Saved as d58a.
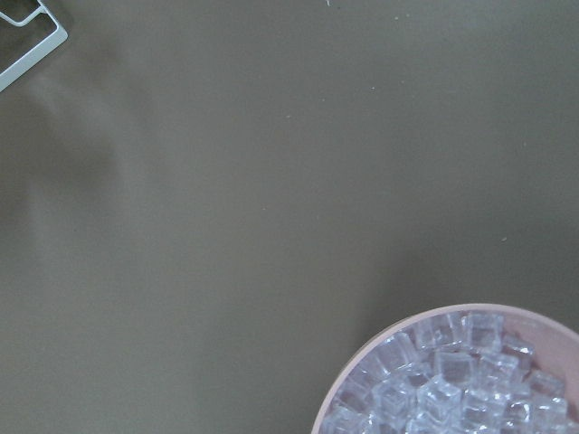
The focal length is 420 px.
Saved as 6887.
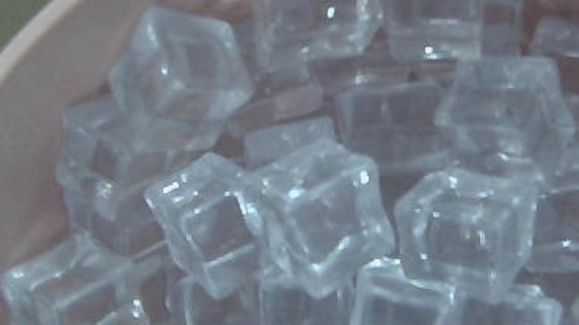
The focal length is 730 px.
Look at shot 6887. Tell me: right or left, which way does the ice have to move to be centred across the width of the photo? Left.
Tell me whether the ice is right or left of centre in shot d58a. Right.
